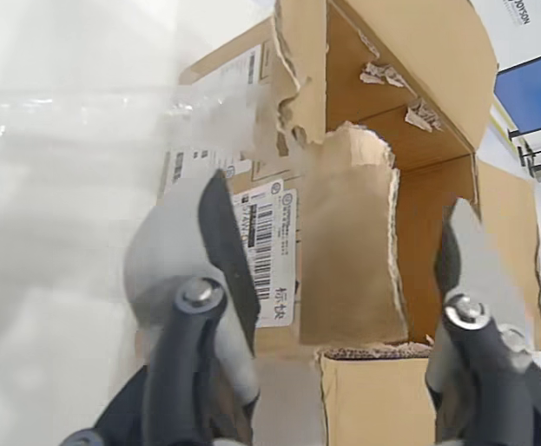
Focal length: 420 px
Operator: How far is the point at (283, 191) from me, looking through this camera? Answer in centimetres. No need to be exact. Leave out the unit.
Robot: 24
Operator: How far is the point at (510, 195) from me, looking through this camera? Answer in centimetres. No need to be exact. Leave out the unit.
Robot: 49
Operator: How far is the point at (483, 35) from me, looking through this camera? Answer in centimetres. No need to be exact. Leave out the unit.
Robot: 42
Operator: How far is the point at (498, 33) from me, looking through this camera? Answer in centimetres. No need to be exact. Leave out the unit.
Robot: 273
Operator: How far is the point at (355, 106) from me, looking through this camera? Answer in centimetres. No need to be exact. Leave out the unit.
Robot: 39
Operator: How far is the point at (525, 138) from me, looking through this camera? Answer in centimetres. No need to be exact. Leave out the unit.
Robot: 425
